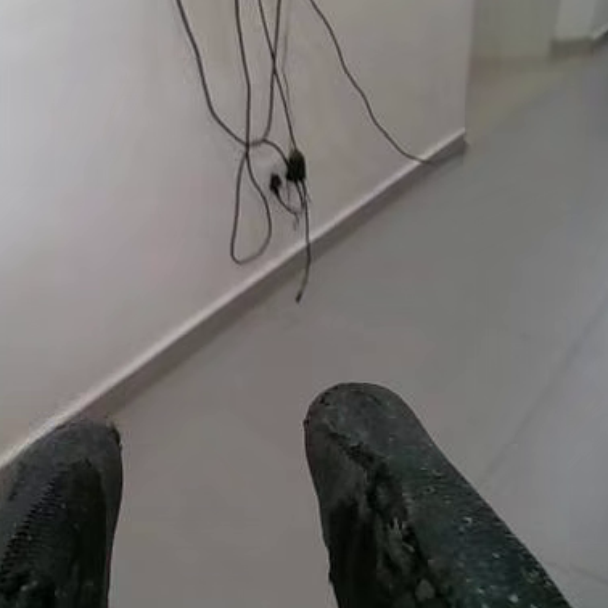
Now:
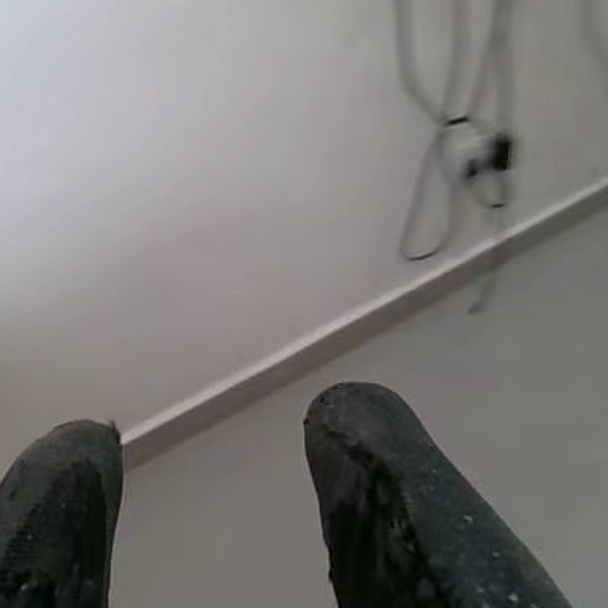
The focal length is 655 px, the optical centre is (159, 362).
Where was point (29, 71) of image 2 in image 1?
out of view
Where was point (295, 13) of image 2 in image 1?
[111, 60]
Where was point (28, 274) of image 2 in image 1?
out of view
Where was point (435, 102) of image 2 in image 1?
[235, 128]
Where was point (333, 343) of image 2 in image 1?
[186, 343]
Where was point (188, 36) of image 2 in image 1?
[23, 82]
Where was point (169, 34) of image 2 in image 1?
[6, 82]
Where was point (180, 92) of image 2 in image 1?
[22, 131]
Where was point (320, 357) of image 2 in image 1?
[177, 357]
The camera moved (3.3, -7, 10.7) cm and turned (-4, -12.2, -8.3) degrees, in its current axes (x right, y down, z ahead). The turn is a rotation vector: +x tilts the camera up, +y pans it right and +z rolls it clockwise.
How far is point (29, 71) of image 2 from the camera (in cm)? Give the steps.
Match in image 1: out of view, so can't triangulate
Depth by eye ≈ 82.0 cm
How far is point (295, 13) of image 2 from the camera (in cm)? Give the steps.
Match in image 1: (111, 60)
Lens distortion: small
With the camera's turn undone = (111, 60) rotated by (4, 12.2, 8.3) degrees = (302, 4)
Parallax in y = 4 - 13 = -9 px, too small to triangulate
Depth by eye ≈ 91.4 cm
